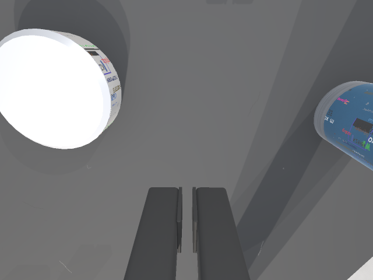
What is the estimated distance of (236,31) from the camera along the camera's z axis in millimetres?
159

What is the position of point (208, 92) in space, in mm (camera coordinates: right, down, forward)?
(19, -41, 178)

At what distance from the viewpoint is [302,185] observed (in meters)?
0.216

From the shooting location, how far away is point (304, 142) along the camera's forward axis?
0.196m

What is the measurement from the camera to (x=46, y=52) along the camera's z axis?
0.133 metres

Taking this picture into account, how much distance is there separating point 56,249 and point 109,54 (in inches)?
9.58

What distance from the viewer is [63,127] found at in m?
0.153

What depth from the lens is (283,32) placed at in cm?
15.9

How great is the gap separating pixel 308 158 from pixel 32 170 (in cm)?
27.5

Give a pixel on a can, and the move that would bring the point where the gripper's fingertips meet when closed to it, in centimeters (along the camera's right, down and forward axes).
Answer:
(57, 87), offset (-8.9, -6.2, 5.3)

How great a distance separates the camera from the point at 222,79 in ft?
0.568

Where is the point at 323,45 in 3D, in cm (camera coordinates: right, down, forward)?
(10.8, -7.5, 16.3)

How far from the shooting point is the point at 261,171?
0.685 ft

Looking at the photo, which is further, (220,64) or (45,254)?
(45,254)

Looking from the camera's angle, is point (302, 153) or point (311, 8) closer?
point (311, 8)

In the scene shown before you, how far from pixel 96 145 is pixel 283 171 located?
0.186 m

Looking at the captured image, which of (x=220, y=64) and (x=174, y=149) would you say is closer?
(x=220, y=64)

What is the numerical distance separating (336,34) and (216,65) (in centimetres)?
9.5
